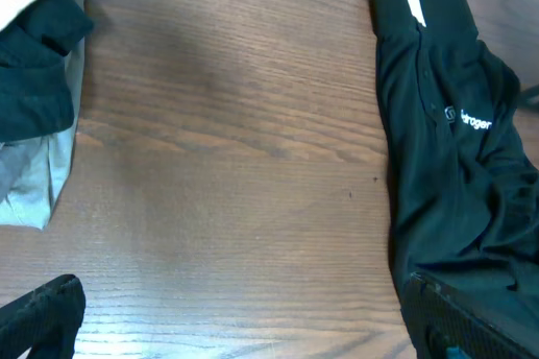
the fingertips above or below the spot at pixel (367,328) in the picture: above
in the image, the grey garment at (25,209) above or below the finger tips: above
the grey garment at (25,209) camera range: 0.261 meters
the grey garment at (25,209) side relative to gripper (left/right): left
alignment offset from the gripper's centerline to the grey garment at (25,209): left by 0.169 meters, down by 0.069 meters
